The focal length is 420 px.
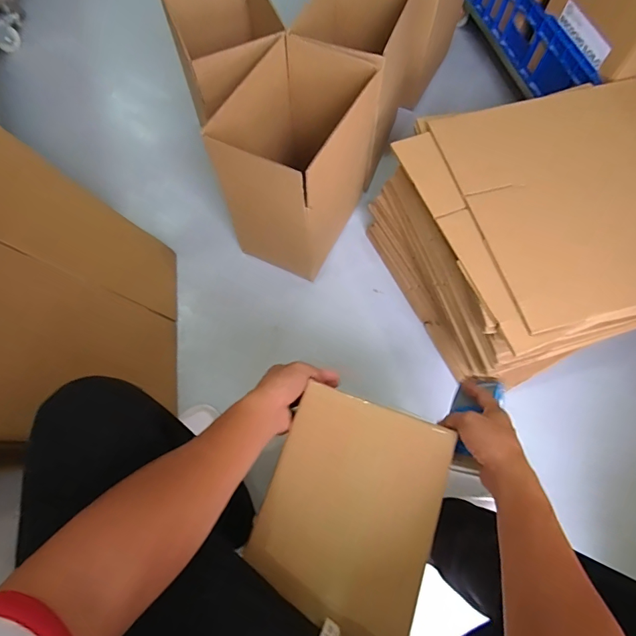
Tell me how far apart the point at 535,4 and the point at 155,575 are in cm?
137.7

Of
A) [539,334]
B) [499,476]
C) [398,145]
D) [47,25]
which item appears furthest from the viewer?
[47,25]

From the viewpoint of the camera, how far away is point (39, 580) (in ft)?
0.894

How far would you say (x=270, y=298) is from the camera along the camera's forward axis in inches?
40.56

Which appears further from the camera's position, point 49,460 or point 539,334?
point 539,334

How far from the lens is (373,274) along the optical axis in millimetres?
1006

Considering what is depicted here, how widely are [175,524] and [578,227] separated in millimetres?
787

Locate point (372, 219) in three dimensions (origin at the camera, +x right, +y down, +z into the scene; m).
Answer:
(0.133, -0.240, 1.013)

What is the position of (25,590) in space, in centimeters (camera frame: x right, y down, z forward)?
(-18.8, 17.4, 26.7)

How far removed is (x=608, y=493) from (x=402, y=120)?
43.28 inches

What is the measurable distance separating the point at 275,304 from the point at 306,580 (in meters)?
0.661

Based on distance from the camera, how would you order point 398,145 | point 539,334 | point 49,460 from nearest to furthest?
point 49,460 → point 539,334 → point 398,145

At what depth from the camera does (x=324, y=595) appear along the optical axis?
0.454 meters

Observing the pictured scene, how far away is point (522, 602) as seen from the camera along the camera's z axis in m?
0.332

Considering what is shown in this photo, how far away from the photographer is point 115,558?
30.2 centimetres

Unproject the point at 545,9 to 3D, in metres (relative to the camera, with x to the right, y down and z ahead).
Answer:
(0.549, -0.744, 1.002)

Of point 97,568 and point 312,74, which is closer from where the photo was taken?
point 97,568

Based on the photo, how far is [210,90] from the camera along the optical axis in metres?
0.827

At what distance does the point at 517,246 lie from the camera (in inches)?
29.43

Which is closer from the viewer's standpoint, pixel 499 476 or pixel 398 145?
pixel 499 476

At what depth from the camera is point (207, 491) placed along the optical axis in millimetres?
375

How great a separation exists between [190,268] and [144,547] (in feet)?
2.553

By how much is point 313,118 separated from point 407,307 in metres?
0.474
